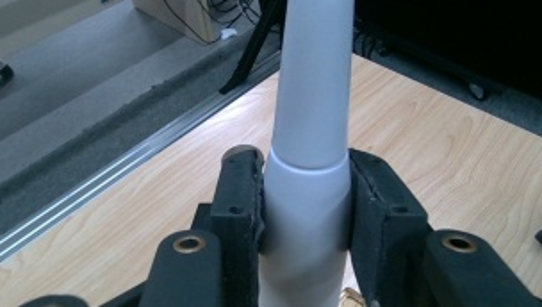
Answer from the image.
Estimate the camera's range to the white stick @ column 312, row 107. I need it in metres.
0.083 m
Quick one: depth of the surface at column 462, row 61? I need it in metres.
1.224 m
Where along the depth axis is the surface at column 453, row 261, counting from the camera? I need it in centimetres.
6.6 cm
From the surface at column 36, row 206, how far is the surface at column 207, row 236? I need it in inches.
51.2 in
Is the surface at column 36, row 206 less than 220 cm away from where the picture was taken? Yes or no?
yes
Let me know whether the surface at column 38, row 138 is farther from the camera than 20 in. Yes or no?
yes
